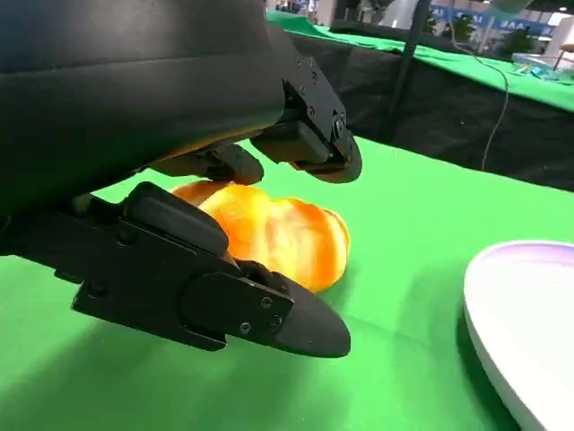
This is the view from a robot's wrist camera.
Roughly how far is point (206, 324) from point (429, 171) in the actual scene? (in centimeters) Round it. Number only. Answer: 37
For my depth test, please say which of point (404, 200) and point (429, 171) is the farther object. Answer: point (429, 171)
Report the depth value at point (330, 79). (in centimeters) Round it. Number only. Answer: 85
In this picture, how far from the camera is point (206, 324)? (in centimeters) Round it. Number only. Answer: 9
whats closer to the camera point (162, 125) or point (178, 221) Answer: point (162, 125)
Any idea how far point (178, 221) is from point (330, 79)? (in centimeters) Round it. Number only. Answer: 84
